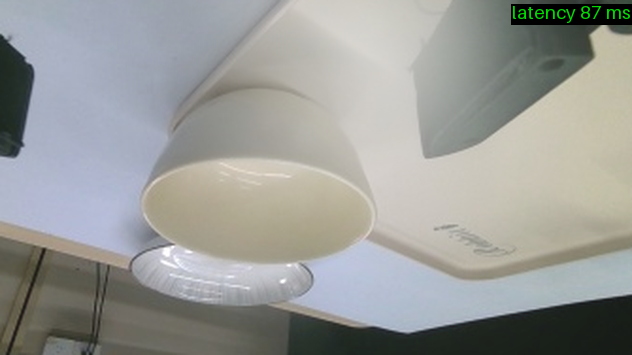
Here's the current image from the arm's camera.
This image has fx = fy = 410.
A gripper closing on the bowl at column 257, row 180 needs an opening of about 4.0 inches.
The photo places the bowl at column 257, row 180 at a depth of 11.5 inches.
